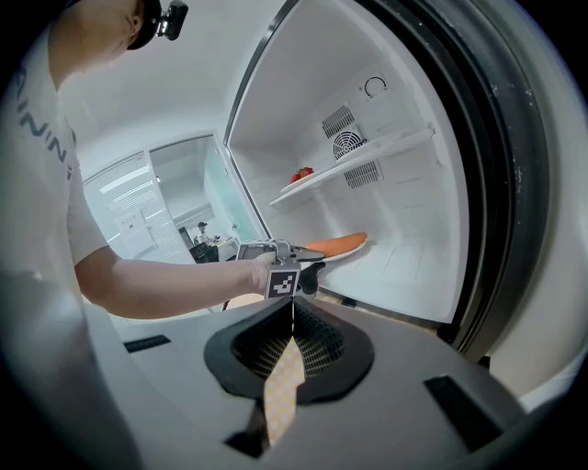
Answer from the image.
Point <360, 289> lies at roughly 22 cm from the camera.
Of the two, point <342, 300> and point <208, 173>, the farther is point <208, 173>.
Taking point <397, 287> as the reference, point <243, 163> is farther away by 11 cm.
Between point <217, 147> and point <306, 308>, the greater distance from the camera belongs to point <217, 147>.
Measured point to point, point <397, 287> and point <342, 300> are 11 cm apart.
